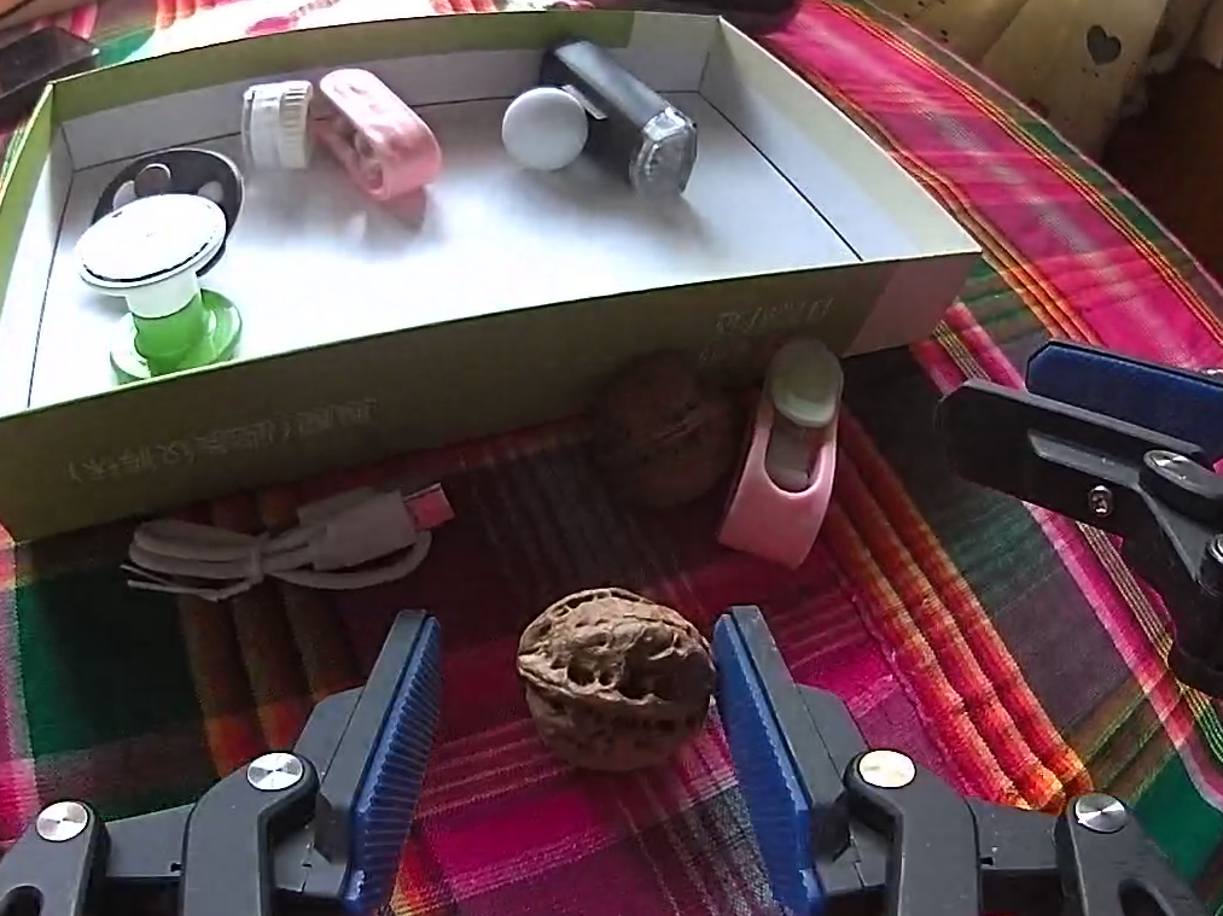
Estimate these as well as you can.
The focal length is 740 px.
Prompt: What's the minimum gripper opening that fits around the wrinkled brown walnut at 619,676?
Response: About 2.9 centimeters, judging by the image.

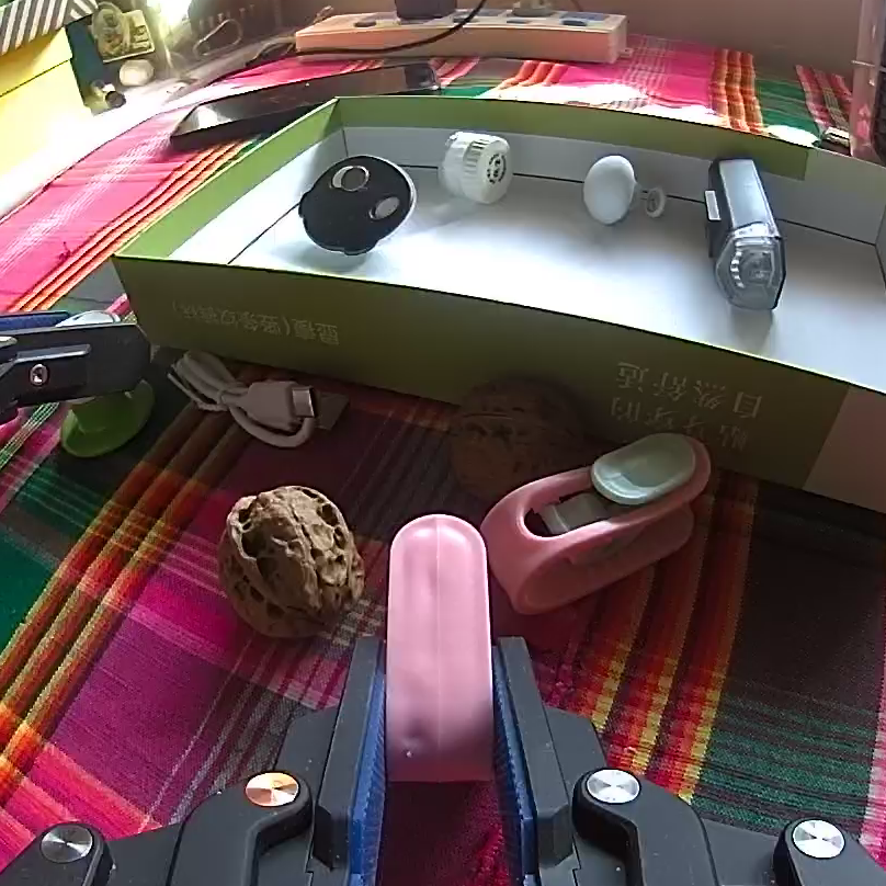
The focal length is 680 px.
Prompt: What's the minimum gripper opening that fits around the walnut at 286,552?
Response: About 2.8 centimeters, judging by the image.

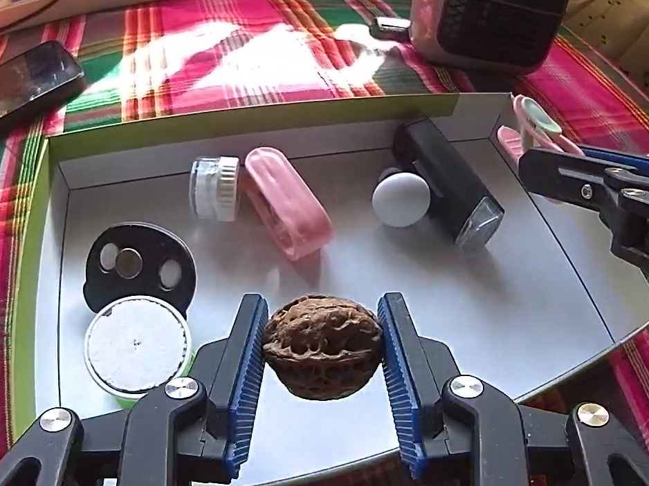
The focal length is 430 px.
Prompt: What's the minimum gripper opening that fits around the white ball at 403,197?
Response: About 2.6 centimeters, judging by the image.

